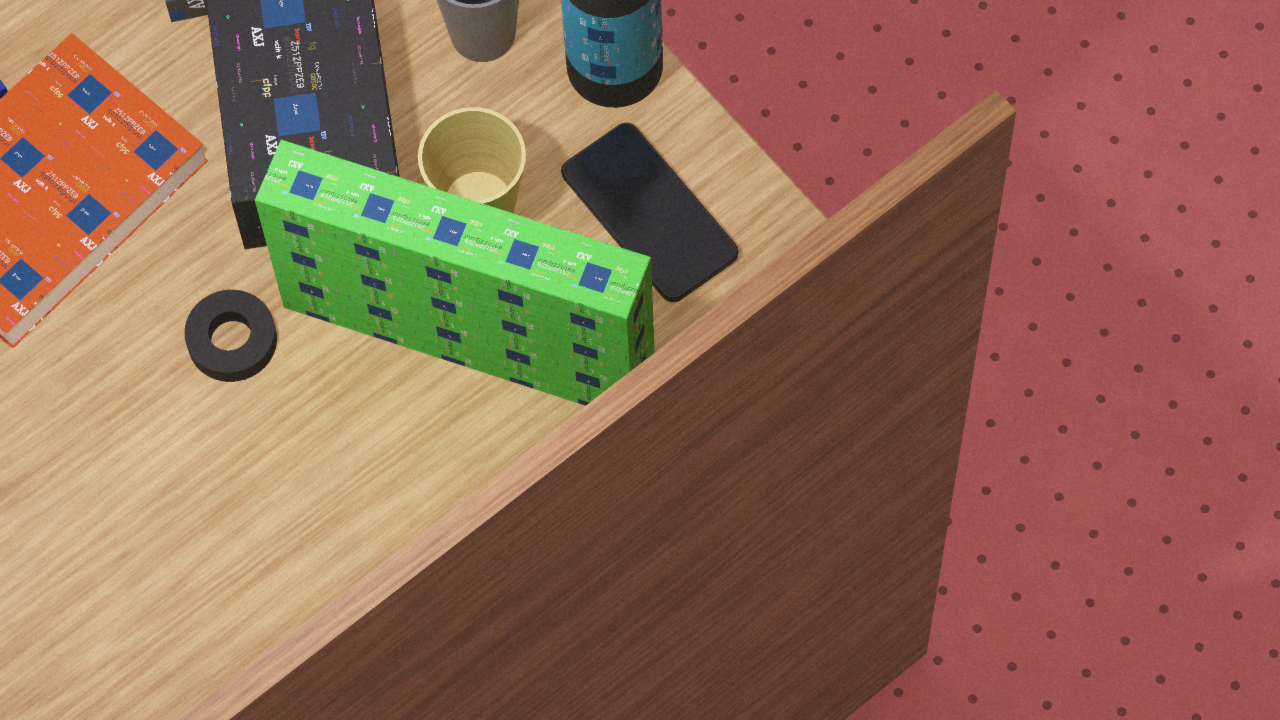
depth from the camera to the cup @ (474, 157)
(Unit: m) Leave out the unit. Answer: 2.89
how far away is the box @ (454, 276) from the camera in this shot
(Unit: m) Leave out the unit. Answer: 2.69
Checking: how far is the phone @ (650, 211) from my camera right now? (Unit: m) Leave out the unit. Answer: 2.89
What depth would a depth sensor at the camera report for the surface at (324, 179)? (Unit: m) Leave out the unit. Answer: 2.70
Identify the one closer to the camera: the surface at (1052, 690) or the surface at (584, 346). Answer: surface at (584, 346)
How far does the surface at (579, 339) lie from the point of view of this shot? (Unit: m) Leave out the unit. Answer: 2.72
